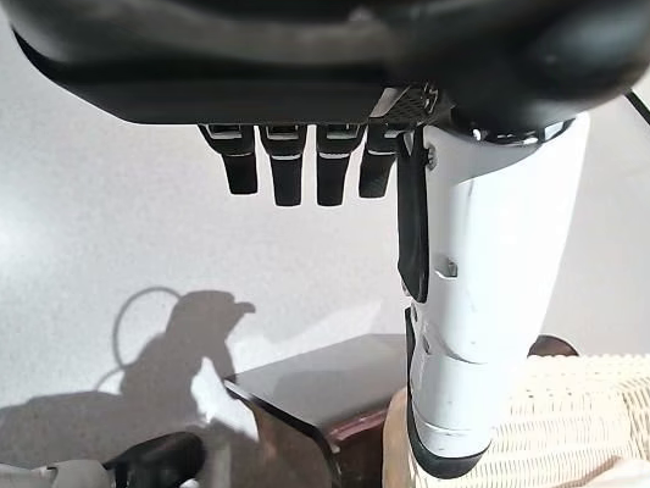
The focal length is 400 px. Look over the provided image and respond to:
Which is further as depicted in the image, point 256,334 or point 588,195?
point 588,195

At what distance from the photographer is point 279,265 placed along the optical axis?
2.197ft

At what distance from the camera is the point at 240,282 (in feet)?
2.094

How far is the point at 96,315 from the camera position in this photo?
21.65 inches

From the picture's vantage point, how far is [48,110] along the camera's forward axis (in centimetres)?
62.0

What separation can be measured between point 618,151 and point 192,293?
113.9cm

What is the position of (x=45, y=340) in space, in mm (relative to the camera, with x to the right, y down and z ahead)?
(-370, 128, 518)

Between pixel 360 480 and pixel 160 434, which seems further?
pixel 160 434

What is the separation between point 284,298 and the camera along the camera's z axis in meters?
0.653

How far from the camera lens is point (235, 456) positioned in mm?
558

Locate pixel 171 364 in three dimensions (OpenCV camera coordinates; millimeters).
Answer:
(-219, 171, 565)

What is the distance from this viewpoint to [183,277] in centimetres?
61.0

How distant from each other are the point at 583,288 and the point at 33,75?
1.116 m

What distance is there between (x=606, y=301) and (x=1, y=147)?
115.5 cm

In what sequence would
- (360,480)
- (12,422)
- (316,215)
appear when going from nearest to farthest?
(360,480), (12,422), (316,215)

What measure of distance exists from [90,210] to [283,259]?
1.011ft

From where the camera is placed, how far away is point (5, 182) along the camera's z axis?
56.2cm

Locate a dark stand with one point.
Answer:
(315, 393)
